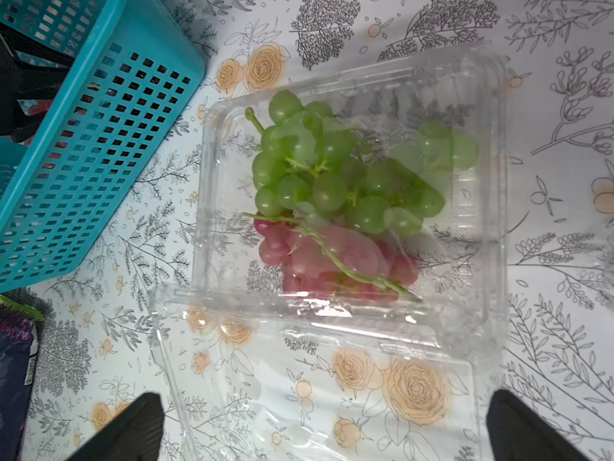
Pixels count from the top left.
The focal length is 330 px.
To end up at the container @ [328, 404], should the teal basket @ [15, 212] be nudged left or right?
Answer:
right
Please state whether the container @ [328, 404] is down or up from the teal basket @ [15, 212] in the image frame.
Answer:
down
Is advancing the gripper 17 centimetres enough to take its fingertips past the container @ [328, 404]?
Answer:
Yes.
